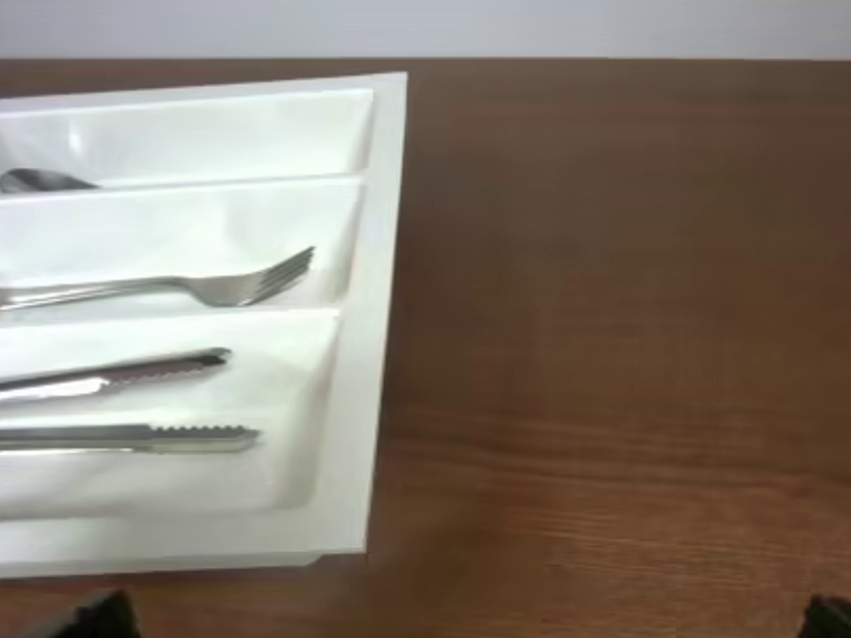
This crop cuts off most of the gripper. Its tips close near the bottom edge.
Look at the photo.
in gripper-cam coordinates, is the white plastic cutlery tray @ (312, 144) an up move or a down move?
Up
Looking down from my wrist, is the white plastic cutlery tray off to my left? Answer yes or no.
Yes
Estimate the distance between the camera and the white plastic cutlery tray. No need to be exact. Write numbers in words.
Forty-four centimetres
